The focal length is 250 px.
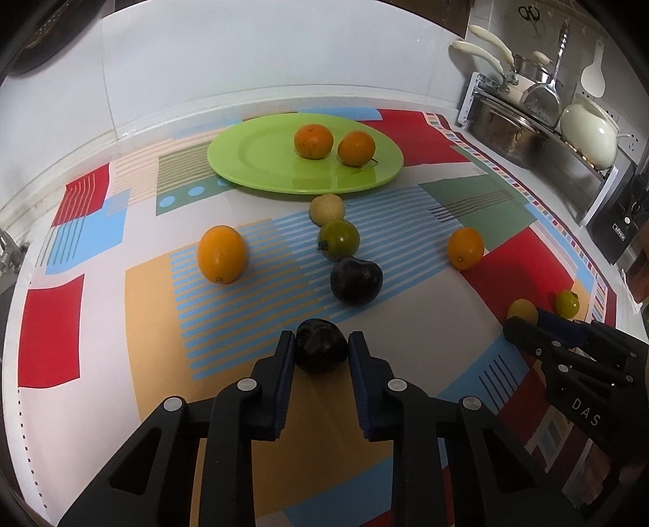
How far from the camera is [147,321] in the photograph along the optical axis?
0.13 metres

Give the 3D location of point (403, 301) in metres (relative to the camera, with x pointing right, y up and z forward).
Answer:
(0.054, -0.018, 0.156)

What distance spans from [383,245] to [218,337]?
13.3 cm

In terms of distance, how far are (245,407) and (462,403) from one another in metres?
0.07

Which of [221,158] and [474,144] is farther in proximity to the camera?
[474,144]

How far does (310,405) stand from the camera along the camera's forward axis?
114 millimetres

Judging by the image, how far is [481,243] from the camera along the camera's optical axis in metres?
0.17

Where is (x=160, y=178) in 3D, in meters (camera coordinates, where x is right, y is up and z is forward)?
(-0.186, 0.112, 0.227)

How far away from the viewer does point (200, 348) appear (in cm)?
12.5

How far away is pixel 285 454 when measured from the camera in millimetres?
97

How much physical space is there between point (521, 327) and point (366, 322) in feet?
0.36

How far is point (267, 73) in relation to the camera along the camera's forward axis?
271 mm

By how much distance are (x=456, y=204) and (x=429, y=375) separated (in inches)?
7.74

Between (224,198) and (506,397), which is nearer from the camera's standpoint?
(506,397)

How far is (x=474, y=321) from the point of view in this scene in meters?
0.15

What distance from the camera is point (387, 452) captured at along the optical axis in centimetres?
10.0

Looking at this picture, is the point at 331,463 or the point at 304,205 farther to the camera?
the point at 304,205

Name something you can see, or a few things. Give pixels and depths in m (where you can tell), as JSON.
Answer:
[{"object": "dark plum", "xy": [321, 345], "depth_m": 0.111}, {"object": "green tomato", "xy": [339, 239], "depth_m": 0.157}, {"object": "pale round fruit", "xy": [327, 209], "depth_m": 0.176}, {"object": "patterned cloth", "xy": [102, 345]}, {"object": "green plate", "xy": [252, 154], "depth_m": 0.249}]
